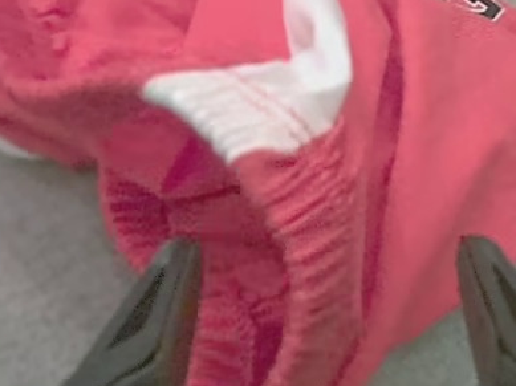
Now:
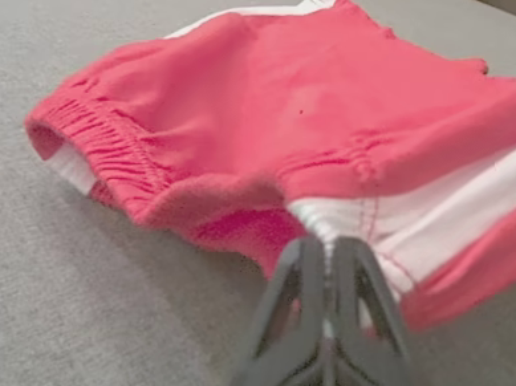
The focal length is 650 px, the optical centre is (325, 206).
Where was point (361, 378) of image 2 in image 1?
on the gripper
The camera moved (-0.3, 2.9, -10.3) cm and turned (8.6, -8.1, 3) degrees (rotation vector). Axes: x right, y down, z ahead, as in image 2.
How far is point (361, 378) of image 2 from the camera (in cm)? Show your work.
Same point in image 1: it moves with the camera, so can't triangulate
Depth by eye ≈ 7.8 cm
